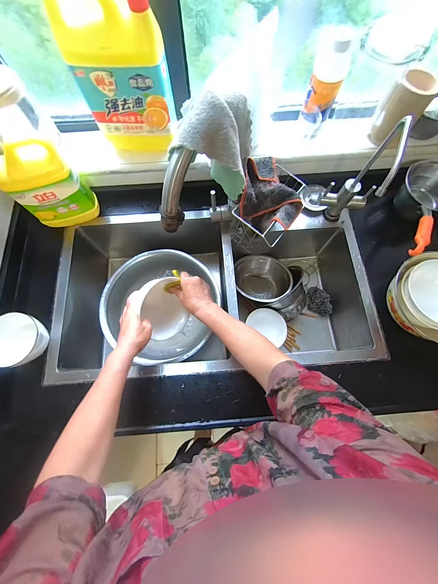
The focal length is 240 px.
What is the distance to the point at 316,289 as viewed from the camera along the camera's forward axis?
730 mm

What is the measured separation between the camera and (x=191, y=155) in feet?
0.95

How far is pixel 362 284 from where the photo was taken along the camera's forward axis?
1.917ft

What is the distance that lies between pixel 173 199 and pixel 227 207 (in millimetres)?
285

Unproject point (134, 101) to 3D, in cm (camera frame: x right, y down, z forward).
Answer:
(-17.4, -39.1, 48.3)

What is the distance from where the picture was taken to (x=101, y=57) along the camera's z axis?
416mm

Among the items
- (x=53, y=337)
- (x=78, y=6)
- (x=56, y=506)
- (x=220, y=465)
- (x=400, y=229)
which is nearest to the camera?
(x=56, y=506)

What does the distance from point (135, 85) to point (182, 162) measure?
0.32 meters

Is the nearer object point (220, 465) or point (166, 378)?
point (220, 465)

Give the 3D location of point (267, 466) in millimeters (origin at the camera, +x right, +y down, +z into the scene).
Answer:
(56, 201, 270)

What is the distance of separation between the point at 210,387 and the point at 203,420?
6.6 cm

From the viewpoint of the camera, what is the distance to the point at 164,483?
0.32 m

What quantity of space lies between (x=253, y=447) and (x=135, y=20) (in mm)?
682

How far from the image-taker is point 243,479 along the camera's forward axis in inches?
11.13

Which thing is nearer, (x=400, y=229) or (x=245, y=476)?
(x=245, y=476)

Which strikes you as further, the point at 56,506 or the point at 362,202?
the point at 362,202

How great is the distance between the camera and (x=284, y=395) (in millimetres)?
342

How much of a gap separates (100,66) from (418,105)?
651 mm

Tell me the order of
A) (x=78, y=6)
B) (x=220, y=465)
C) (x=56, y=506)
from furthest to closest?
(x=78, y=6), (x=220, y=465), (x=56, y=506)

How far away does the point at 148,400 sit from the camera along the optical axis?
0.52m

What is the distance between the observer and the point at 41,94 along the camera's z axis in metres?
0.58

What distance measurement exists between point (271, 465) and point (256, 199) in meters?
0.47

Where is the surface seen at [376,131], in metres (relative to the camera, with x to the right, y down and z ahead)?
(0.385, -0.391, 0.575)
